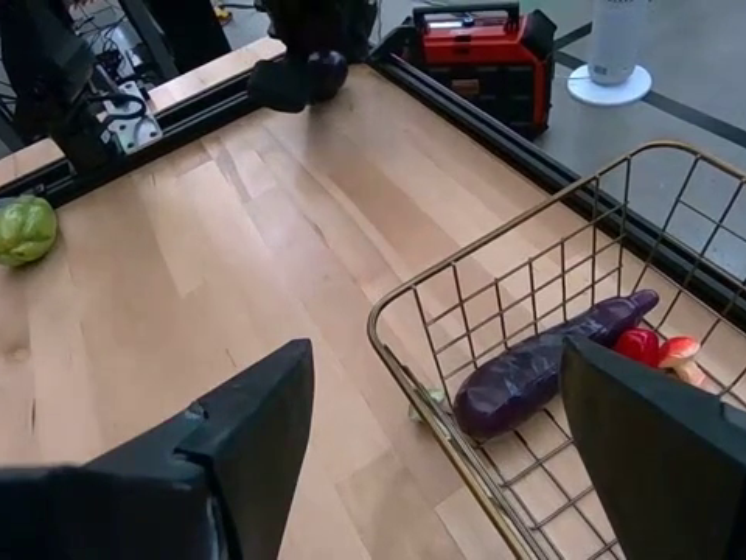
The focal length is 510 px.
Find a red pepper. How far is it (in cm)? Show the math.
Position in the image: (636, 346)
Endpoints: (620, 336), (657, 351)
Size in the image = √((657 − 620)² + (351 − 336)²) = 40 px
Actual size ≈ 2.6 cm
Distance = focal length × actual size ÷ size in the image = 510 × 2.6 ÷ 40 = 33.1 cm
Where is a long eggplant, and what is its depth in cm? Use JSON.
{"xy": [547, 366], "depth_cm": 32.6}
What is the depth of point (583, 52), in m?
2.18
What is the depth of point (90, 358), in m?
0.45
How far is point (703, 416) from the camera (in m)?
0.07
